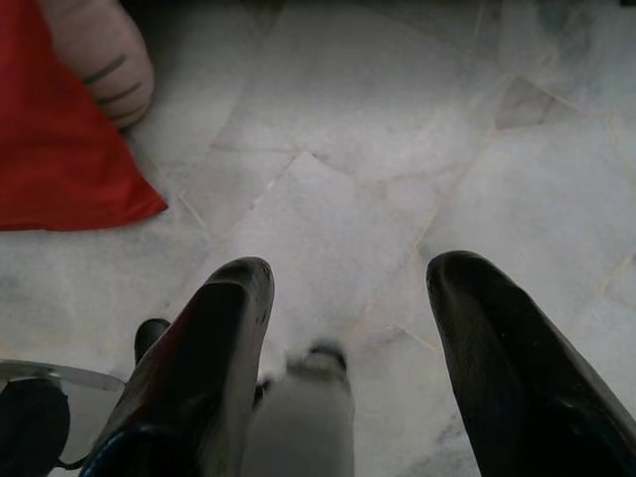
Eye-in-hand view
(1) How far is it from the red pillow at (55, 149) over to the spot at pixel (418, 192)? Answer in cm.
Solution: Somewhere around 51.7 centimeters.
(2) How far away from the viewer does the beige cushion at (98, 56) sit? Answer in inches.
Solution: Around 20.9 inches.
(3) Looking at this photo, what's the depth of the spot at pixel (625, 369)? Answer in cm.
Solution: Estimated at 61.4 centimeters.
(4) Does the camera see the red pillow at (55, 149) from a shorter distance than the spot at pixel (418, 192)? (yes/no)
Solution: yes
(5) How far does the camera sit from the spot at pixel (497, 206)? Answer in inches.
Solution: That's 25.4 inches.
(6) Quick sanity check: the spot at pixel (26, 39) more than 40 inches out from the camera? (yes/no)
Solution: no
